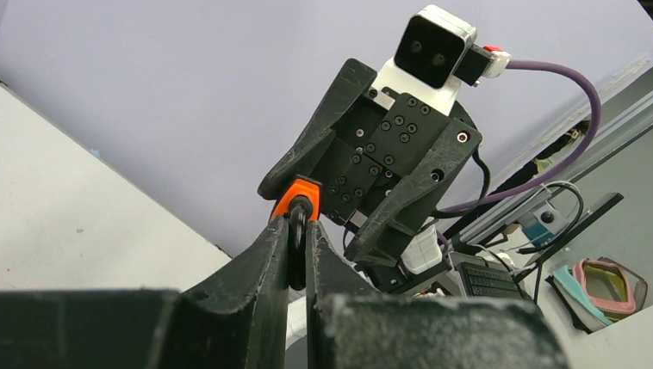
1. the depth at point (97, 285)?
Depth: 625 millimetres.
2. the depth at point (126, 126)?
Depth: 821 millimetres.
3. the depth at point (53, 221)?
Depth: 643 millimetres.
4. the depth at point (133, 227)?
Depth: 754 millimetres.
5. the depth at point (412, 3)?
Depth: 671 millimetres.
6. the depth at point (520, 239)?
Depth: 779 millimetres.
